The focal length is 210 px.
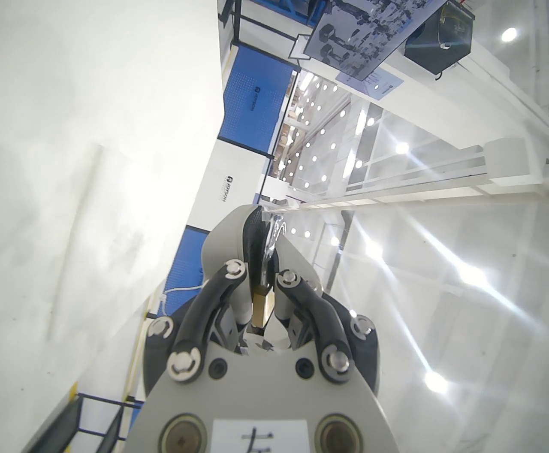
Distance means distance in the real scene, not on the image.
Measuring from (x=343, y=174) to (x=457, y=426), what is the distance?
5380 mm

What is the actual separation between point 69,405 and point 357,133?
6.338m

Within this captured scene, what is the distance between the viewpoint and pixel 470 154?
140.06 inches

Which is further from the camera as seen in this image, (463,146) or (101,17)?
(463,146)

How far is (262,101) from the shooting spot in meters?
3.257

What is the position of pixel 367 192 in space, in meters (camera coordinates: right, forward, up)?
(2.202, 4.415, 0.743)

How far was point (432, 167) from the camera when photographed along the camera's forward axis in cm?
386.7

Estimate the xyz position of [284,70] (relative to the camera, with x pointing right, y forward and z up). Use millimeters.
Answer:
(290, 3272, 2573)

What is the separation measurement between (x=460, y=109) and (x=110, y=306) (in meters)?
4.461

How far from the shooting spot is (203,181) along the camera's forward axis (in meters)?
3.198

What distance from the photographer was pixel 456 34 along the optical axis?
1.923m

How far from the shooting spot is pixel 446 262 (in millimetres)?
3555

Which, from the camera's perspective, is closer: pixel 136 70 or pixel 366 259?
pixel 136 70

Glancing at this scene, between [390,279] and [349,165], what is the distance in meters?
2.780

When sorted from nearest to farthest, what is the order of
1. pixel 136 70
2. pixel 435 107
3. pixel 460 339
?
pixel 136 70 → pixel 435 107 → pixel 460 339

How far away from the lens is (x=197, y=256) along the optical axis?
332.1cm

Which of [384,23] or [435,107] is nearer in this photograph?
[384,23]

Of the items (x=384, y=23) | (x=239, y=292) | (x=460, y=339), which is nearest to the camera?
(x=239, y=292)

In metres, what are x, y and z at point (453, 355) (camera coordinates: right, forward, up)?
(3.252, 3.273, -2.234)

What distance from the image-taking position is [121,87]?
0.166m

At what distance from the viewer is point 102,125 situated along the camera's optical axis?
16.3 cm

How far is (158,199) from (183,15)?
0.251 m

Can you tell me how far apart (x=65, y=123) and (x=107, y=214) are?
4.31 inches
